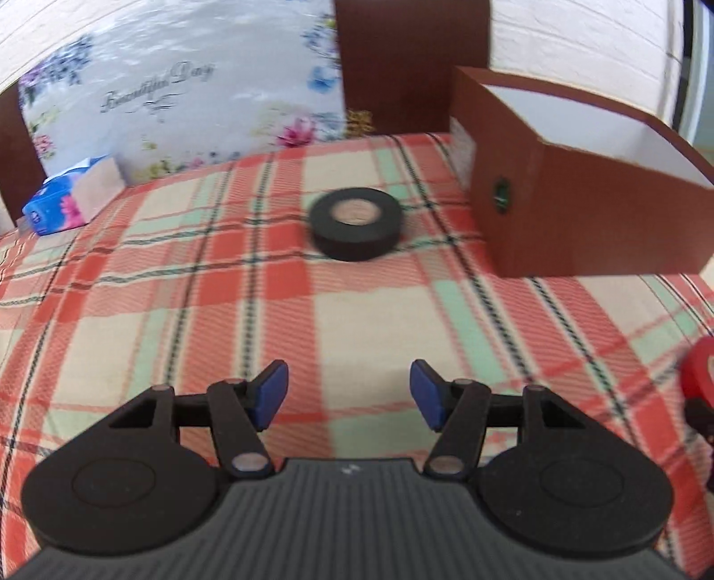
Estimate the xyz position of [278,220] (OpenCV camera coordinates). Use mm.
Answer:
(-59, -58, 280)

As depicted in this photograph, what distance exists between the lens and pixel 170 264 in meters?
0.249

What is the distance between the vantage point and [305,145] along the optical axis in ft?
1.363

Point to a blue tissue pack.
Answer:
(51, 209)

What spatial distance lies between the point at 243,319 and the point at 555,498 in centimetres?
19.4

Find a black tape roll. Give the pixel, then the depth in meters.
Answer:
(355,221), 0.249 meters

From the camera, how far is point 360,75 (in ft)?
1.173

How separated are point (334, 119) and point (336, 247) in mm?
248

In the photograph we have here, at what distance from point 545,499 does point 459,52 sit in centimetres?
47.1

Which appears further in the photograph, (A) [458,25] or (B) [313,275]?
(A) [458,25]

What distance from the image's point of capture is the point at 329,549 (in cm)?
3.9

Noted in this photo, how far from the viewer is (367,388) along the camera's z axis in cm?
16.8

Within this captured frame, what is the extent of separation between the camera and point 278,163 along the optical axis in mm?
358

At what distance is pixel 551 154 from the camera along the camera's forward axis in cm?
14.3

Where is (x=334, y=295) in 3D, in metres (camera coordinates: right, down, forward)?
(-0.008, 0.005, 0.217)

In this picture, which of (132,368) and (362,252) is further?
(362,252)

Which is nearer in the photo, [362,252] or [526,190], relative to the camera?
[526,190]

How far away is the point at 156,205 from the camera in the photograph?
0.324m

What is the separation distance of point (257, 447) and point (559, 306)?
0.214 metres
